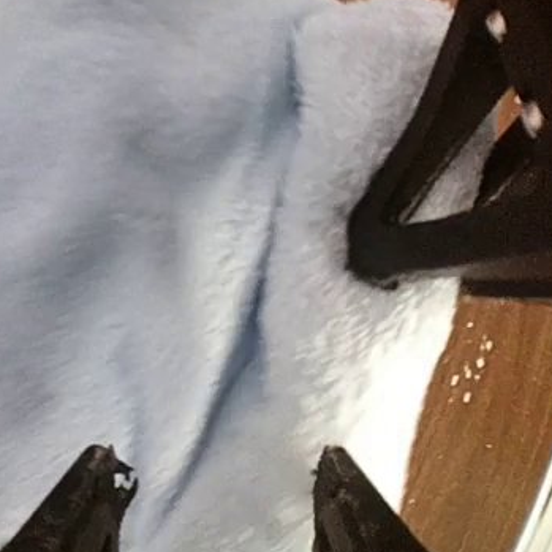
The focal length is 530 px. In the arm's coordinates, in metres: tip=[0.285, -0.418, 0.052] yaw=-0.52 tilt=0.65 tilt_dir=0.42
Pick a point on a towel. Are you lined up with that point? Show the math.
Towel: at (165, 122)
Where the gripper would land if it went straight down: (165, 429)
Offset right in the picture ~ 0.001 m
Offset up in the picture ~ 0.073 m
Picture right, in the arm's axes = (cos(yaw), sin(yaw)) = (cos(-0.52), sin(-0.52)) = (0.868, -0.497)
Picture up, in the arm's axes = (-sin(yaw), cos(yaw)) = (0.497, 0.868)
Move = offset right * picture right + offset up * picture up = 0.001 * (0.868, -0.497) + 0.073 * (0.497, 0.868) = (0.037, 0.063) m
Target = tip + move = (0.285, -0.418) + (0.037, 0.063) = (0.322, -0.355) m
Length of the move = sqrt(0.037**2 + 0.063**2) = 0.073 m
Lined up (within 0.02 m)? 0.073 >= 0.02, so no
